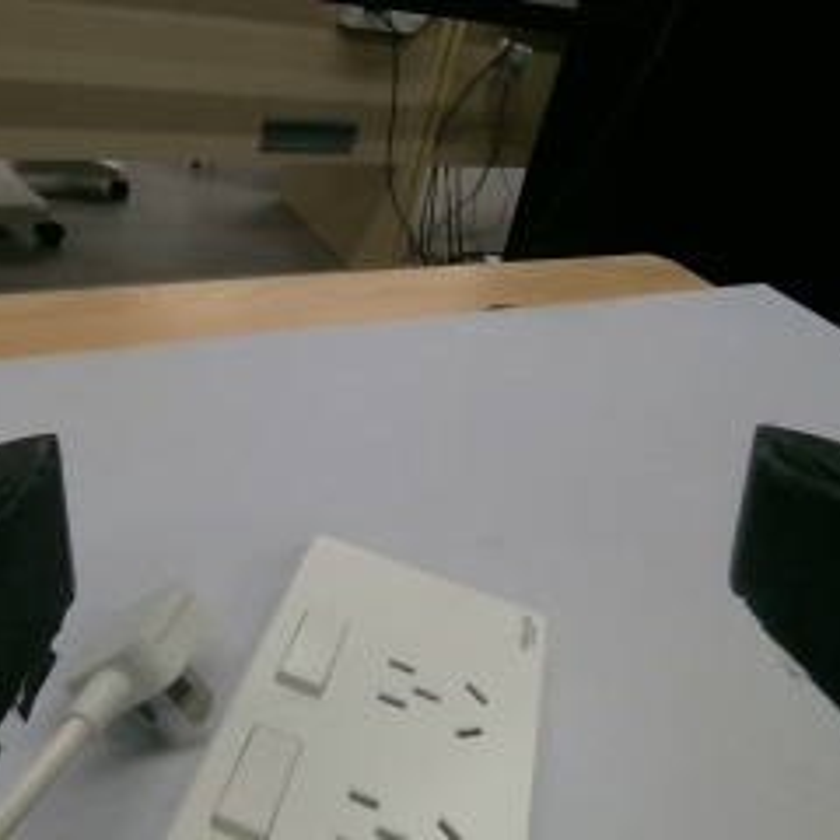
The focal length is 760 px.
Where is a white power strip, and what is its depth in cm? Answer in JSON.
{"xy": [376, 740], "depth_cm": 20.8}
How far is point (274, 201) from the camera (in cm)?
219.8
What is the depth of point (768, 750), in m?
0.258
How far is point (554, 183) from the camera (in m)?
1.475
